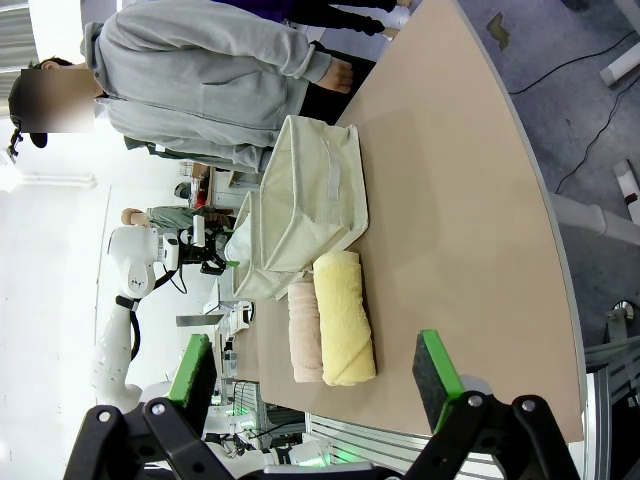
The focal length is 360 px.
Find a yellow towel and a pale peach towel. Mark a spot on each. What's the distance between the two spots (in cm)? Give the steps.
Yellow towel: pixel (345, 330), depth ≈ 53.9 cm
Pale peach towel: pixel (305, 350), depth ≈ 68.1 cm
Difference across the image ≈ 10.0 cm
Depth difference = 68.1 - 53.9 = 14.2 cm
Total distance = √(difference across the image² + depth difference²) = √(10.0² + 14.2²) = 17.4 cm
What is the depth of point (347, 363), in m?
0.52
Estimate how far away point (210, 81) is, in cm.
73.7
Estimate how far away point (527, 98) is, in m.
1.16
